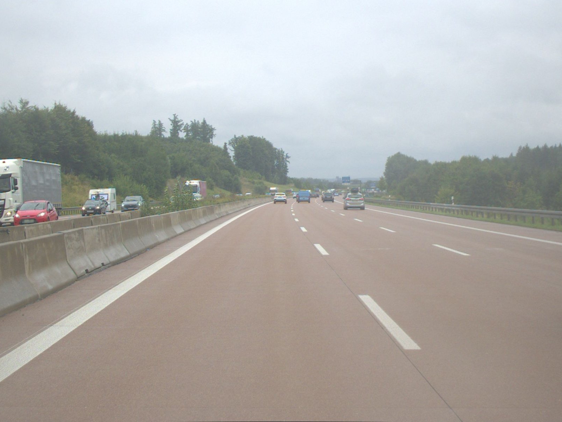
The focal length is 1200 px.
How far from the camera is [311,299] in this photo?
1692 centimetres

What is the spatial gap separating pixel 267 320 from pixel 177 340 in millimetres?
2177

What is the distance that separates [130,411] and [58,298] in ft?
29.1

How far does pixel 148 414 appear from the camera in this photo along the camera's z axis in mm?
8169

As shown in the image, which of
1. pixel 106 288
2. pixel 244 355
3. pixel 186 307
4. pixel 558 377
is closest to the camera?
pixel 558 377

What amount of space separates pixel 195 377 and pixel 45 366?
142cm

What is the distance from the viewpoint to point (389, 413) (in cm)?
828

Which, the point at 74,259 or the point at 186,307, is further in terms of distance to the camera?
the point at 74,259

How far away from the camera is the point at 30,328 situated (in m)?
13.1

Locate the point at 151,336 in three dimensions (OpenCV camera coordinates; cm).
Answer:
(-135, 130, 1253)

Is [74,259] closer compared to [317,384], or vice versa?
[317,384]

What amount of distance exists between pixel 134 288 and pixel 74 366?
8050mm

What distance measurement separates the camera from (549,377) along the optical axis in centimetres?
992

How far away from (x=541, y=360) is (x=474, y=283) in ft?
29.3

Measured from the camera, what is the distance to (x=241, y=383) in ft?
31.5

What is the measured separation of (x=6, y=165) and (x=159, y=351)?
61741 millimetres

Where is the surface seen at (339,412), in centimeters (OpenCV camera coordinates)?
(40, 137, 823)

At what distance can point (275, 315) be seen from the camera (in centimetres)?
1473

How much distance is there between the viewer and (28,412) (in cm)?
818

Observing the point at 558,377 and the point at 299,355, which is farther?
the point at 299,355

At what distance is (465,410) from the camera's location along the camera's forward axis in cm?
844

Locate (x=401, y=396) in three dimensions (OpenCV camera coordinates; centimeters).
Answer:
(90, 137, 898)

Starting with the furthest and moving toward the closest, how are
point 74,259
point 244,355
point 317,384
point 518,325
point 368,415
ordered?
1. point 74,259
2. point 518,325
3. point 244,355
4. point 317,384
5. point 368,415
